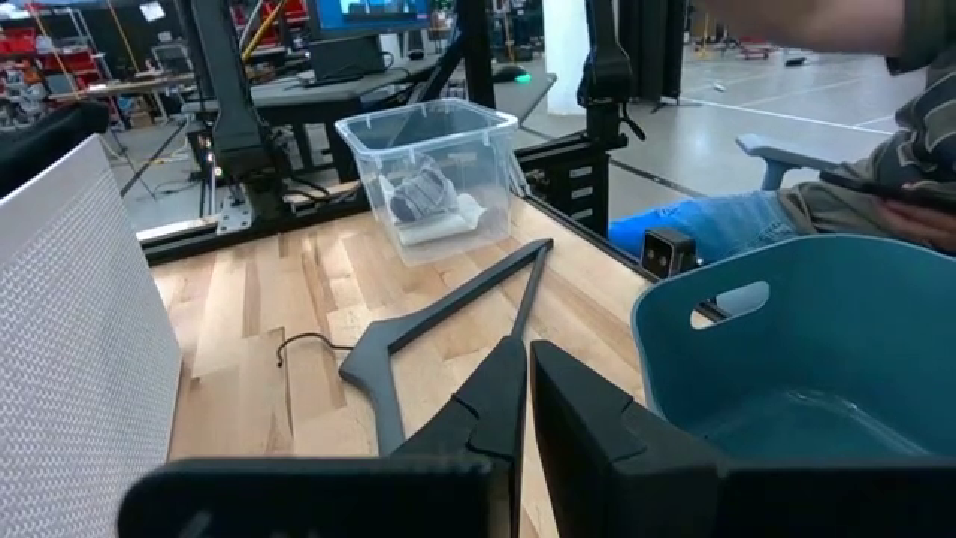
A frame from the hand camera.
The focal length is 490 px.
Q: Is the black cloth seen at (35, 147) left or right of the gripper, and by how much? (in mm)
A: Left: 339 mm
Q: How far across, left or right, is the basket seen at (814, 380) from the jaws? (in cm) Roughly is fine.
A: Right: 23 cm
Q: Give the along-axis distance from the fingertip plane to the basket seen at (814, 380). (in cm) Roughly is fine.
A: 21 cm
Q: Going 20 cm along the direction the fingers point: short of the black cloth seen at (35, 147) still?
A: Yes
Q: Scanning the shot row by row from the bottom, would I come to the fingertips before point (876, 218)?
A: Yes
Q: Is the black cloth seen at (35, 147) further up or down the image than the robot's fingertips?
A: Up
